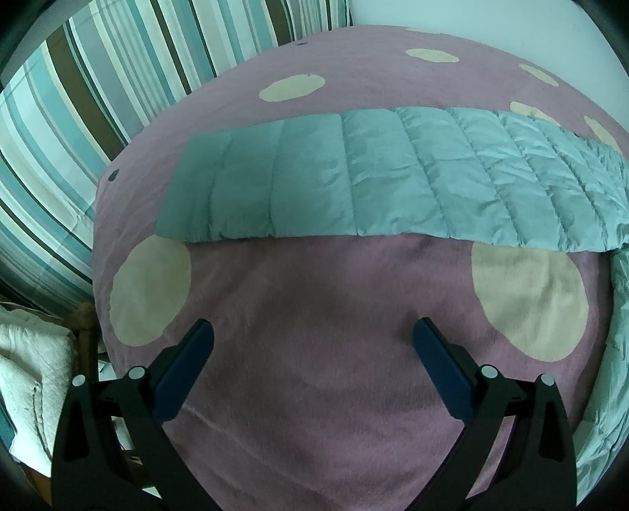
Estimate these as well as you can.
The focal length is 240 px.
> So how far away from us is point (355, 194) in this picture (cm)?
14.3
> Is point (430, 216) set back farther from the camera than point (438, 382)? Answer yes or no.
Yes
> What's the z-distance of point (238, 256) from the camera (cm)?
15.2
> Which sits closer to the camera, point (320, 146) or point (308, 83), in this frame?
point (320, 146)
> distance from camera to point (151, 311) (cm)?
14.6
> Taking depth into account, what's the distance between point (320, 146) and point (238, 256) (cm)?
10.1
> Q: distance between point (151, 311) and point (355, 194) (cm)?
16.6
